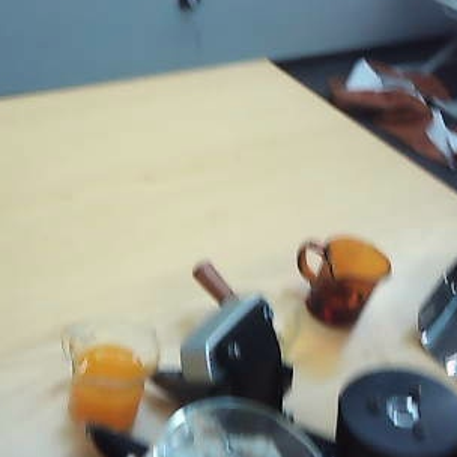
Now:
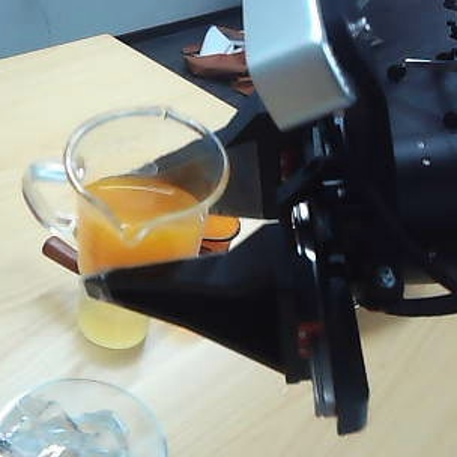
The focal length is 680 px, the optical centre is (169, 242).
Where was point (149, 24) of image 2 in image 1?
[304, 53]
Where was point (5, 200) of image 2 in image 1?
[153, 211]
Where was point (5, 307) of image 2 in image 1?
[143, 315]
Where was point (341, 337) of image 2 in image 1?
moved
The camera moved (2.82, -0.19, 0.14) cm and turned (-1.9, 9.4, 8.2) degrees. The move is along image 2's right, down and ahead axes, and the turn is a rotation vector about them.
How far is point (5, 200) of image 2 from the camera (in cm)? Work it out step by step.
Match in image 1: (153, 211)
Lens distortion: small
Corrected for the turn = (153, 211) rotated by (1.9, -9.4, -8.2) degrees = (34, 198)
Shift in x = 34 - 5 = 29 px
Pixels from centre = 34 - 169 = -135 px
Depth = (focal length × move right - pixels from centre × move ahead) / shift = (680 × 2.82 - (-135) × 0.14) / 29 = (1917.6 - (-18.9)) / 29 = 1936.5 / 29 = 66.8 cm
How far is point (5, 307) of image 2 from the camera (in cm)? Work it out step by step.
Match in image 1: (143, 315)
Lens distortion: small
Corrected for the turn = (143, 315) rotated by (1.9, -9.4, -8.2) degrees = (40, 305)
Shift in x = 40 - 5 = 35 px
Pixels from centre = 40 - 169 = -129 px
Depth = (focal length × move right - pixels from centre × move ahead) / shift = (680 × 2.82 - (-129) × 0.14) / 35 = (1917.6 - (-18.06)) / 35 = 1935.66 / 35 = 55.3 cm
